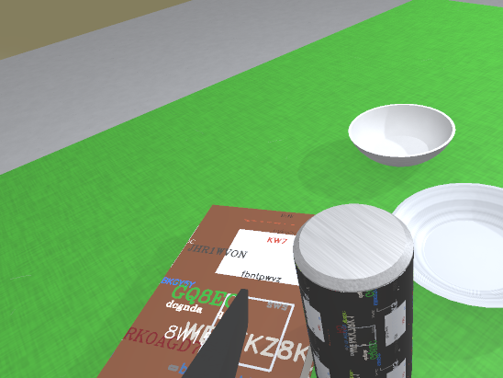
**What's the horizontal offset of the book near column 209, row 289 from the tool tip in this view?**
9.8 cm to the left

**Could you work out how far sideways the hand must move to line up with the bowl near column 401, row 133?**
9.7 cm to the right

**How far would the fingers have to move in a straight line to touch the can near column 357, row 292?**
7.1 cm

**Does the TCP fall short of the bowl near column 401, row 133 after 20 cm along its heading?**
yes

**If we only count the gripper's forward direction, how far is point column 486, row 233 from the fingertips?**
24.3 cm

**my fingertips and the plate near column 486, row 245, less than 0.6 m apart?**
yes

